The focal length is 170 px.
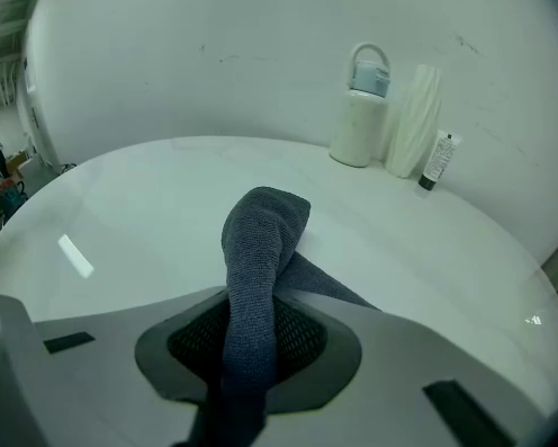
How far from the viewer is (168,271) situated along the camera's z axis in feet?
0.393

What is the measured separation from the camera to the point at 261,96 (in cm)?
32.0

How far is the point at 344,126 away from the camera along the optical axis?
0.268 metres

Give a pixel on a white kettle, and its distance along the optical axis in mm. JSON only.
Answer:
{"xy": [361, 113], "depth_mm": 237}

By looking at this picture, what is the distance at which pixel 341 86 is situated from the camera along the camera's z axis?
0.890ft

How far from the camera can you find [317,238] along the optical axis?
0.170m

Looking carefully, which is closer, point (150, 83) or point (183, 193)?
point (183, 193)

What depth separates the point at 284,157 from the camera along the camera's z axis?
29.7 centimetres

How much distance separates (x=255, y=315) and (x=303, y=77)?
1.314 ft

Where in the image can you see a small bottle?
(437,160)

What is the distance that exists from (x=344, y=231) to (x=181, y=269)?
0.163 meters

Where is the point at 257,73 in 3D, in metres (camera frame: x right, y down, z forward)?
(-0.038, -0.326, 0.288)

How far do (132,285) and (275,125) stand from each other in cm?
39.6

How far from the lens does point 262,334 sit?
8.7cm

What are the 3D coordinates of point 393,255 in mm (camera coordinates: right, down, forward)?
(120, 34, 165)

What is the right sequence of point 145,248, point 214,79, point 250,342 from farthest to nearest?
point 214,79, point 145,248, point 250,342

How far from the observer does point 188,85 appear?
12.78 inches

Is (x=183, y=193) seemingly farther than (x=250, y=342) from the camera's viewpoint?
Yes

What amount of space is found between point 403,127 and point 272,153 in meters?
0.245
